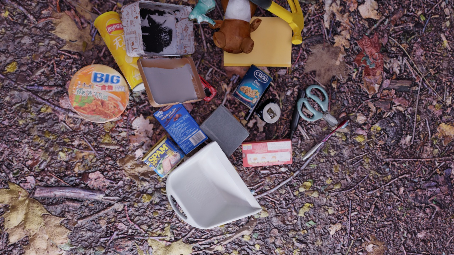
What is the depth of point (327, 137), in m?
1.030
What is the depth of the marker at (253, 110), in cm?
98.9
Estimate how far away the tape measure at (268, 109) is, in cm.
98.5
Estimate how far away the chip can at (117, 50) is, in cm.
87.3
